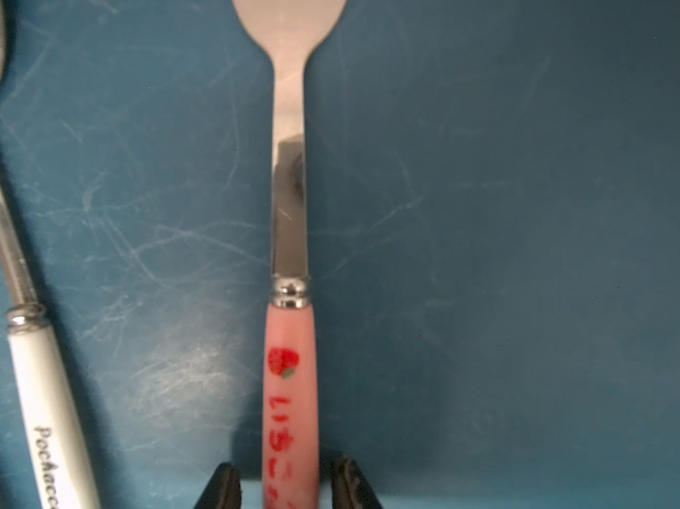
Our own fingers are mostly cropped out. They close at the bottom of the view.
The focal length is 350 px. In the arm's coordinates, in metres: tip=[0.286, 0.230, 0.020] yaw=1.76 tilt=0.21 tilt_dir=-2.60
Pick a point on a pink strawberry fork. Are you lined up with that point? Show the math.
Pink strawberry fork: at (287, 13)
Spot straight below the gripper: (295, 485)
Offset right in the picture ≈ -0.003 m
Offset up in the picture ≈ 0.105 m
Picture right, in the arm's axes = (cos(yaw), sin(yaw)) = (cos(1.76), sin(1.76)) = (-0.188, 0.982)
Picture up, in the arm's axes = (-sin(yaw), cos(yaw)) = (-0.982, -0.188)
Move = offset right · picture right + offset up · picture up = -0.003 · (-0.188, 0.982) + 0.105 · (-0.982, -0.188) = (-0.103, -0.023) m
Goal = tip + move = (0.286, 0.230) + (-0.103, -0.023) = (0.183, 0.207) m
Length of the move = √((-0.103)² + (-0.023)²) = 0.106 m
Lined up (within 0.02 m)? 0.106 ≥ 0.02, so no
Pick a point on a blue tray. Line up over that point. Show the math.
Blue tray: at (555, 137)
Spot straight below the gripper: (295, 485)
Offset right in the picture ≈ 0.053 m
Offset up in the picture ≈ 0.084 m
Picture right, in the arm's axes = (cos(yaw), sin(yaw)) = (cos(1.76), sin(1.76)) = (-0.188, 0.982)
Picture up, in the arm's axes = (-sin(yaw), cos(yaw)) = (-0.982, -0.188)
Move = offset right · picture right + offset up · picture up = 0.053 · (-0.188, 0.982) + 0.084 · (-0.982, -0.188) = (-0.092, 0.036) m
Goal = tip + move = (0.286, 0.230) + (-0.092, 0.036) = (0.194, 0.266) m
Length of the move = √((-0.092)² + 0.036²) = 0.099 m
Lined up to begin with (within 0.02 m)? 0.099 ≥ 0.02, so no
